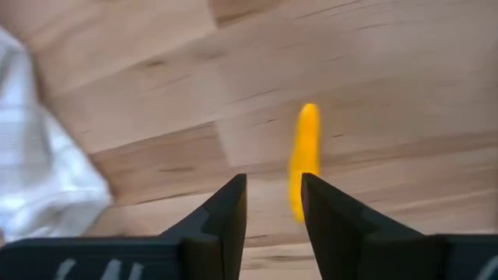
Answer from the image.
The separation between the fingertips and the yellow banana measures three centimetres.
